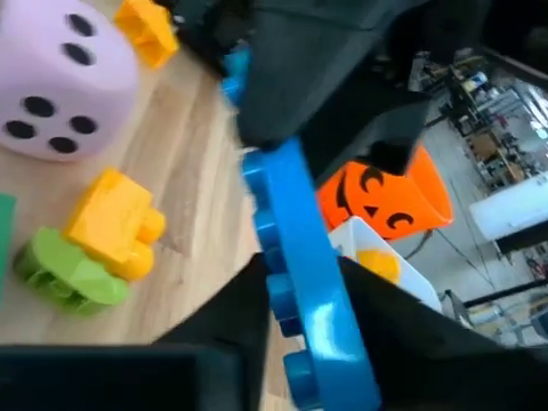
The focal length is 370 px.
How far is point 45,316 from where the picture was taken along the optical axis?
21.2 centimetres

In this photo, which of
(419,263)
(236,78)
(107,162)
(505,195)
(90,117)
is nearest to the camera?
(236,78)

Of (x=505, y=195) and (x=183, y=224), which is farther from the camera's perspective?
(x=505, y=195)

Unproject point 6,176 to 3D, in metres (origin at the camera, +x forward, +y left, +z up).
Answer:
(0.232, 0.170, 0.018)

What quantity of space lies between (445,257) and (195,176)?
149.78 inches

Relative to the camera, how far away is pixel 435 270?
3.313m

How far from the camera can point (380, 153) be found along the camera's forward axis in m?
0.201

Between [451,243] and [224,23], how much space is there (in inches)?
163.79

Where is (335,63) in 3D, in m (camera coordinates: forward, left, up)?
(0.089, -0.015, 0.034)

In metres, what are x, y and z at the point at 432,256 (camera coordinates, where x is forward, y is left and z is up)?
(3.402, -1.440, -0.464)

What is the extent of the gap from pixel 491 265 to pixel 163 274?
217.24 inches

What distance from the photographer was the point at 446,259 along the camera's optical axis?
12.135ft

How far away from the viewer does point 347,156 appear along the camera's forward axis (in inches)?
5.14

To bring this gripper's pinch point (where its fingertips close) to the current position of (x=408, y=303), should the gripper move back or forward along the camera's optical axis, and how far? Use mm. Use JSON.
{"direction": "back", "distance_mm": 34}

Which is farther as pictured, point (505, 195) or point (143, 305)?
point (505, 195)

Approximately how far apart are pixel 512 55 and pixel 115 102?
21.0cm

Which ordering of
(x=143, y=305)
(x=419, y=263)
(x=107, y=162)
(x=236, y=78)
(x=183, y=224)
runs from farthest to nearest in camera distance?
(x=419, y=263)
(x=183, y=224)
(x=107, y=162)
(x=143, y=305)
(x=236, y=78)

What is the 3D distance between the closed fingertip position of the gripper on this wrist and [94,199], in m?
0.176

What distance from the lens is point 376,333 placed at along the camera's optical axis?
73mm

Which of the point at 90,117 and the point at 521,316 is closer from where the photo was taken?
the point at 90,117

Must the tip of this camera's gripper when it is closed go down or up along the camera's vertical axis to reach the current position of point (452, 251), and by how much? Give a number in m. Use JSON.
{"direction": "down", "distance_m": 0.471}

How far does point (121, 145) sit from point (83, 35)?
103 millimetres

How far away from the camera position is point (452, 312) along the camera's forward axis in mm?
3119

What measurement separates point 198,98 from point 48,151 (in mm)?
216

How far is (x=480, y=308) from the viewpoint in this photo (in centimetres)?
348.0

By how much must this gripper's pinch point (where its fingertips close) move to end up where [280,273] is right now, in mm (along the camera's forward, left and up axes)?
(-29, 8, 4)

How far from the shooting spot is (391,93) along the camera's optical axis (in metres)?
0.142
